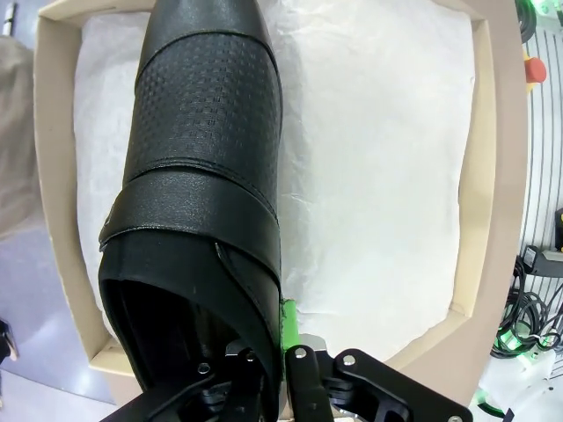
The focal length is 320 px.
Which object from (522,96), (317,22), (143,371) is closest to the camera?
(143,371)

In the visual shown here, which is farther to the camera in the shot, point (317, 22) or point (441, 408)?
point (317, 22)

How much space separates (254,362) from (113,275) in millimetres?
52

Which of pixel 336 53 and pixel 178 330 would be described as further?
pixel 336 53

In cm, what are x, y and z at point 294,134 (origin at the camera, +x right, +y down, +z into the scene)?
(1.3, -5.3, 19.0)

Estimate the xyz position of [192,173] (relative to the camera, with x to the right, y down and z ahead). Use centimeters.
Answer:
(-2.5, -1.5, 9.7)

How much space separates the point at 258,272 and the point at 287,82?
13.1 cm

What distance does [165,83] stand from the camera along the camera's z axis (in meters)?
0.106

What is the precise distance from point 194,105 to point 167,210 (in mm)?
39

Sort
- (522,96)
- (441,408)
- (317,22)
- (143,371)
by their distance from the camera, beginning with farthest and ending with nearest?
(522,96) → (317,22) → (143,371) → (441,408)

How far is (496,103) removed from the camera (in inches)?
9.84

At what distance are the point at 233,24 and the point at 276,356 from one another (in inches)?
4.84

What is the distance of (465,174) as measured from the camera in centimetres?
27.5

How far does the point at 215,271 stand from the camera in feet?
0.283

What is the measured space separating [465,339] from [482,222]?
5.76 inches

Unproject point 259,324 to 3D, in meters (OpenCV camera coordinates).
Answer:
(-0.004, 0.031, 0.092)

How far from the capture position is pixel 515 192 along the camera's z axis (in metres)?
0.267

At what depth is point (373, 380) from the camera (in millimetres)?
84

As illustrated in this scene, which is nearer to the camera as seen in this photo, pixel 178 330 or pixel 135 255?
pixel 135 255

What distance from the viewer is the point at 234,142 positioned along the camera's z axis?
0.105 metres

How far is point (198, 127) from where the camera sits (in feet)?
0.333

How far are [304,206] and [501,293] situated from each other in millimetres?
272

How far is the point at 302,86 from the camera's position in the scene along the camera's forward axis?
18.1 centimetres
